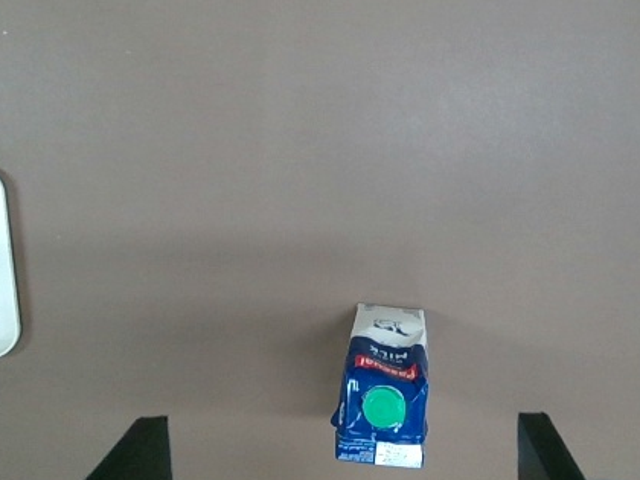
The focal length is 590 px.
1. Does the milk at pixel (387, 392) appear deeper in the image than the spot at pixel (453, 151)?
No
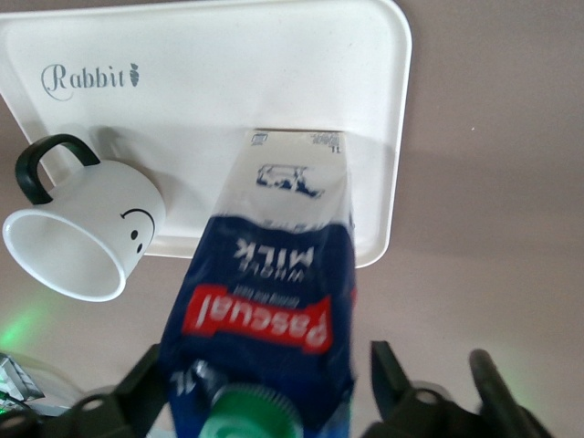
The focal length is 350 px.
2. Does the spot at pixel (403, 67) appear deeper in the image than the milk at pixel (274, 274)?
Yes
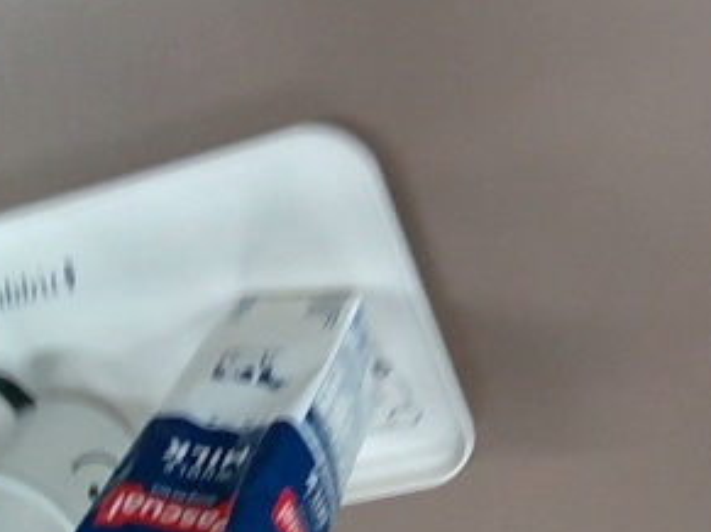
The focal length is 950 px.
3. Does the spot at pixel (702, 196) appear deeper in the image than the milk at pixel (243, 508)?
Yes
